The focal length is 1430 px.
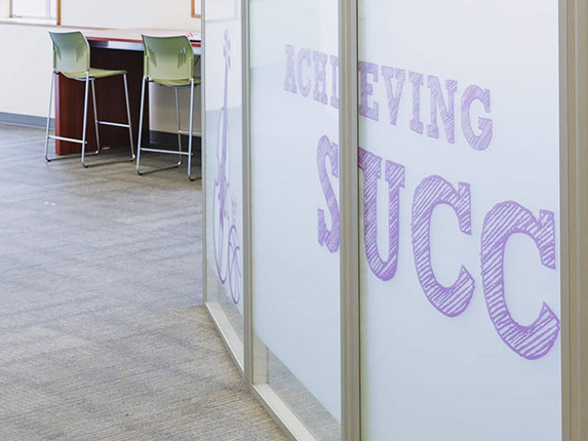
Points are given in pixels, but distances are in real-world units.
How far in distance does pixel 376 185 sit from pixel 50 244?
3770 mm

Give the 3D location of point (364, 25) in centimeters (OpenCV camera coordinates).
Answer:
(15, -41, 309)

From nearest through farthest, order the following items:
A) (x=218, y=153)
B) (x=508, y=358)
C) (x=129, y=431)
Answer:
(x=508, y=358) → (x=129, y=431) → (x=218, y=153)

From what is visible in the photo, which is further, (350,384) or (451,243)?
(350,384)

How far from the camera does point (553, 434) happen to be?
2436 mm

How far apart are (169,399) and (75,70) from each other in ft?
18.8

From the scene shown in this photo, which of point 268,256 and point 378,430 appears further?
point 268,256

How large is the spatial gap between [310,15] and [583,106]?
1.38 meters

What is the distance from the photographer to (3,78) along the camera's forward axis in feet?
38.1

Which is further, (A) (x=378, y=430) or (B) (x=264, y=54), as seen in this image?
(B) (x=264, y=54)

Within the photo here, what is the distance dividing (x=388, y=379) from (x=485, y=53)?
852 millimetres

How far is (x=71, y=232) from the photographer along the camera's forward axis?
6963mm

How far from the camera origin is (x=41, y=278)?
5850 millimetres

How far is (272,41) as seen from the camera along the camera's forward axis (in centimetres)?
394

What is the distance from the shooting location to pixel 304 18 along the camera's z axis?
3577mm

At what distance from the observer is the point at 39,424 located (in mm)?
3932

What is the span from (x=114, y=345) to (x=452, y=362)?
2.23m

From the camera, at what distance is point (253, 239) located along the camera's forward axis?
13.9 feet

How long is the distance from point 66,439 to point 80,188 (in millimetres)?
4742

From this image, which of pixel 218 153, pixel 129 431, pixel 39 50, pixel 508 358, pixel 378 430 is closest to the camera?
pixel 508 358

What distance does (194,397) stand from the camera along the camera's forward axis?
168 inches

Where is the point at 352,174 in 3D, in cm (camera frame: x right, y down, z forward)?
(12, -10, 318)

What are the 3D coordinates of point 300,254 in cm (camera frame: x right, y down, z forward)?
(1, 9, 371)
